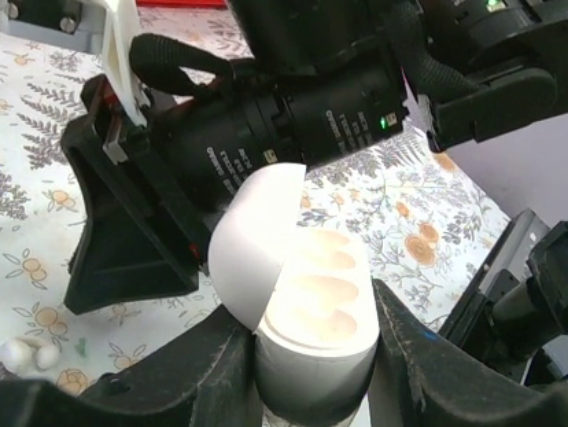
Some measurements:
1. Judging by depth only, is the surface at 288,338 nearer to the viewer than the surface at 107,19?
yes
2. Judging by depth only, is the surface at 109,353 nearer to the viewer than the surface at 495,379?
no
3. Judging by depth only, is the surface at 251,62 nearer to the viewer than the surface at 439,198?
yes
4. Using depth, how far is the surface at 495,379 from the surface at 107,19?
about 19.5 cm
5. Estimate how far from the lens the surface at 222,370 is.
about 8.5 cm
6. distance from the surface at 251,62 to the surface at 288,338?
about 17.7 cm
